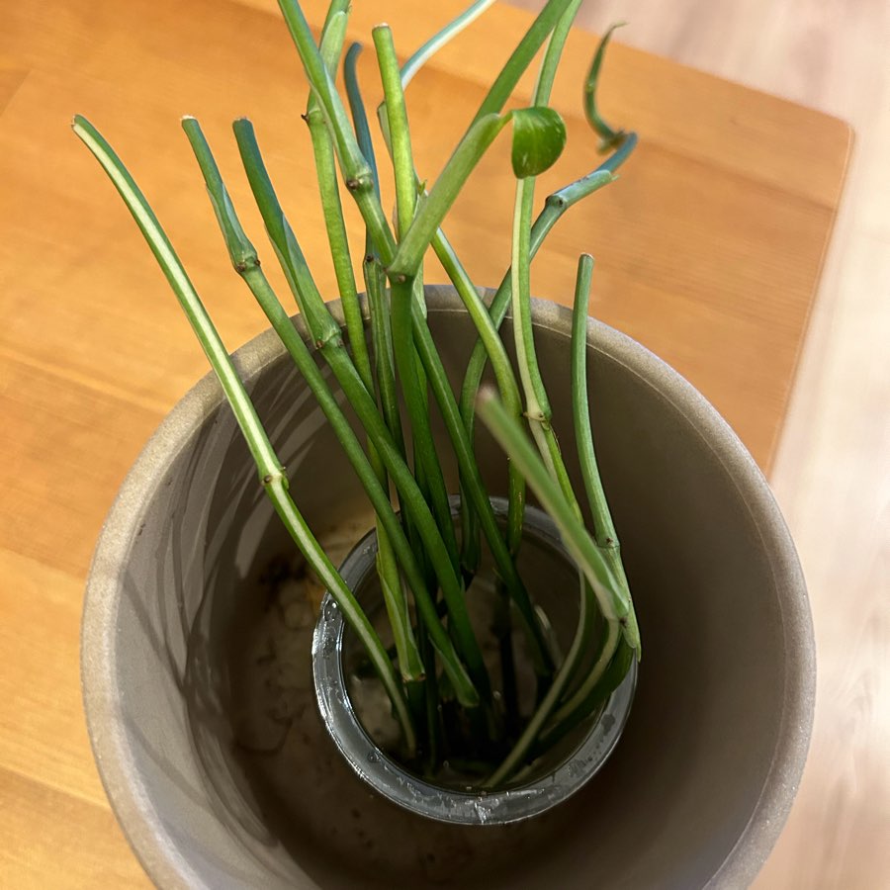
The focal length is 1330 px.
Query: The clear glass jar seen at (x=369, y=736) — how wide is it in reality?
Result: 79 millimetres.
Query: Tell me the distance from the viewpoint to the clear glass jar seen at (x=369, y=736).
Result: 344 millimetres.
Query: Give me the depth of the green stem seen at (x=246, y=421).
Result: 267 millimetres.
